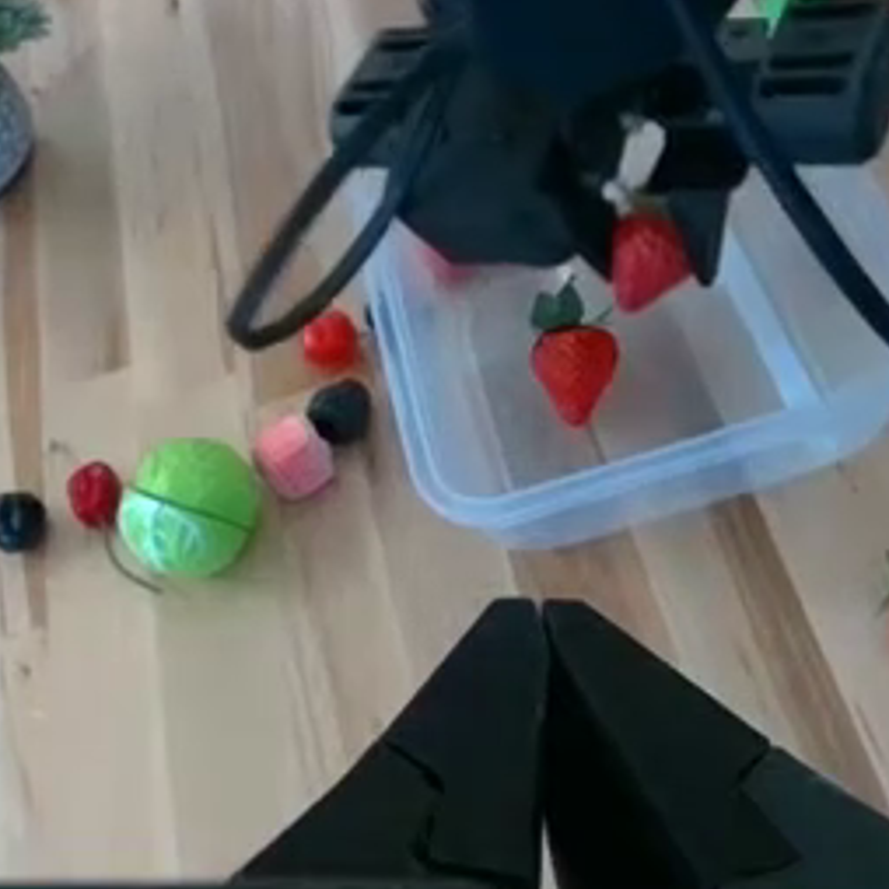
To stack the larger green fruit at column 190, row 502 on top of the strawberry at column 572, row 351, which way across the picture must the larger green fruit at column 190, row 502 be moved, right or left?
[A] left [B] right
B
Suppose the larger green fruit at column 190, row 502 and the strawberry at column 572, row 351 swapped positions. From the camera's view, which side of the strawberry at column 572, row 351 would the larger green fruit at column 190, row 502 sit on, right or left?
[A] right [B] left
A
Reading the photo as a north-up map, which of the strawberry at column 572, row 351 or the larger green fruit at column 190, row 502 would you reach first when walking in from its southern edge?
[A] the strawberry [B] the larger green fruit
B
